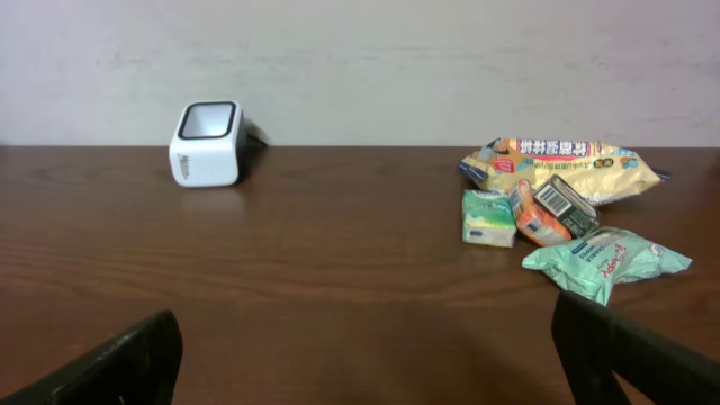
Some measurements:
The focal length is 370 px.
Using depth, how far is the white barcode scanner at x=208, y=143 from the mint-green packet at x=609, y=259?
45.9 centimeters

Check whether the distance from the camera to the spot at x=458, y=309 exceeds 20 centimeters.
yes

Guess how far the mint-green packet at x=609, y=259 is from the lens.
31.5 centimeters

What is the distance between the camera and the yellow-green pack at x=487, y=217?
38.6 centimeters

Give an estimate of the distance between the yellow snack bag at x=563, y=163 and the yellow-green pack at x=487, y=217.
13.7 centimeters

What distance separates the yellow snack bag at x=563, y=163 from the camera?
43.8 centimeters

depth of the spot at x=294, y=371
26.8 centimeters

